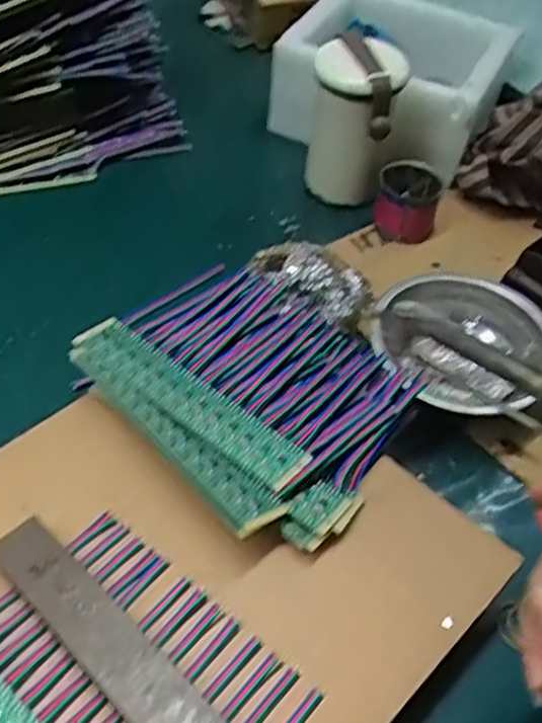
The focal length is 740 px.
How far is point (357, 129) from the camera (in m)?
0.590
